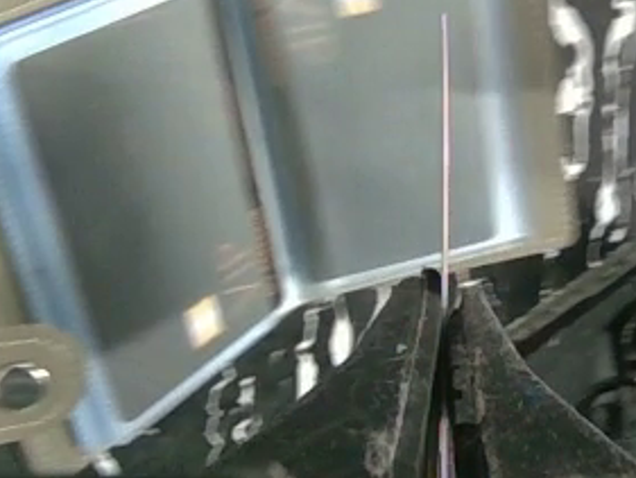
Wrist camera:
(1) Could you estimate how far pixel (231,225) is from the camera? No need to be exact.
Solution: 24 centimetres
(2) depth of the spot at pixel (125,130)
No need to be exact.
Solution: 21 centimetres
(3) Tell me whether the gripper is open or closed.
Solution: The gripper is nearly closed, with its jaws around a thin, upright object.
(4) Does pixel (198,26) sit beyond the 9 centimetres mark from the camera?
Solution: yes
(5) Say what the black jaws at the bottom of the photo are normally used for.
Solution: gripping and holding objects
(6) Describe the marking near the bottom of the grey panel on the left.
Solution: It has a small, shiny, pale gold square on it.
